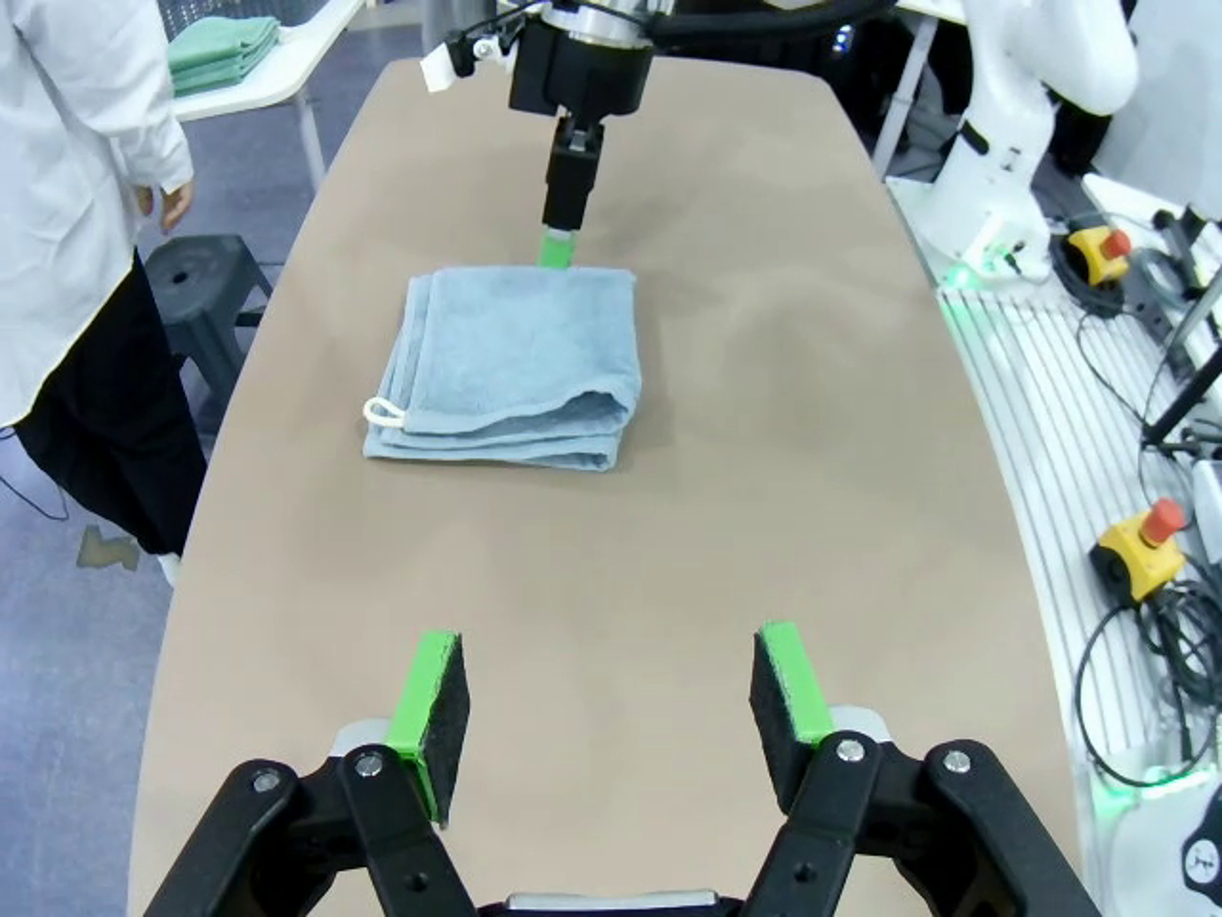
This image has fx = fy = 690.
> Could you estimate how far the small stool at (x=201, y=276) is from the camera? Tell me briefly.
Maybe 121.9 centimeters.
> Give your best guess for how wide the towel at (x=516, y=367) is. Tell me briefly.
Close to 18.8 centimeters.
